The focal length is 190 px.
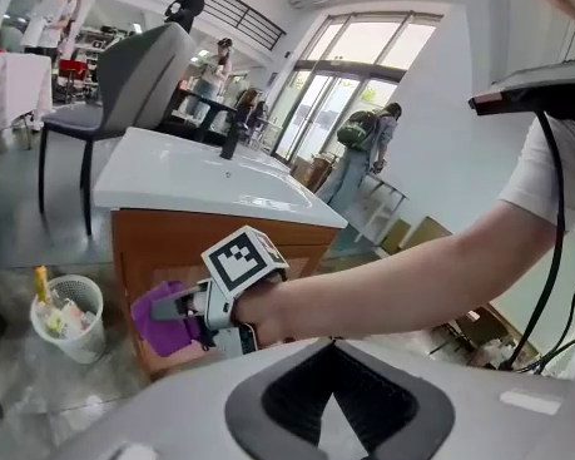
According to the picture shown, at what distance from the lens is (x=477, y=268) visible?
0.14m

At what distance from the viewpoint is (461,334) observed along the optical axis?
1.20 metres

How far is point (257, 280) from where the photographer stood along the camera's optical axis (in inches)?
8.38

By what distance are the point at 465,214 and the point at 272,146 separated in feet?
15.78

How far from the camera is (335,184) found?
1.95 metres

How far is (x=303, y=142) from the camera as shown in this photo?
4.36m

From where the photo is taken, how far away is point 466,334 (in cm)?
114.5

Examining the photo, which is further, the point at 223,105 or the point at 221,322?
the point at 223,105

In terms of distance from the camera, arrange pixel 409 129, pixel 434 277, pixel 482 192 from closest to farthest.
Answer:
pixel 434 277, pixel 482 192, pixel 409 129

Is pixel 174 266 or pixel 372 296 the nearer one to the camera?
pixel 372 296

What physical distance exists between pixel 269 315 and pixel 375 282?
13.1cm

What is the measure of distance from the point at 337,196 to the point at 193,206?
6.032 ft

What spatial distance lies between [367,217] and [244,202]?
2.52 m

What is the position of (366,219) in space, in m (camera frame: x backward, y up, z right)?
(-2.578, 0.161, 1.132)

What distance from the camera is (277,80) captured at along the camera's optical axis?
4909mm

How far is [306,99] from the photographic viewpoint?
4405mm

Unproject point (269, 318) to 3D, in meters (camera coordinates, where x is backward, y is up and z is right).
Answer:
(-0.217, -0.107, -0.024)

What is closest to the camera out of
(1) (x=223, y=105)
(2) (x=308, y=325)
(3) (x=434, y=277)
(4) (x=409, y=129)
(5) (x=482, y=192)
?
(3) (x=434, y=277)

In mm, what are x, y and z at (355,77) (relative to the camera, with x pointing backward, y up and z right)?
(-3352, 3360, 1274)

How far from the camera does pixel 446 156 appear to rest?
1.90 metres

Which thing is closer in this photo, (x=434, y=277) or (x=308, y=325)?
(x=434, y=277)

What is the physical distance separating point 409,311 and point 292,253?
0.41 meters

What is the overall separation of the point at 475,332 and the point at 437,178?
6.390 ft
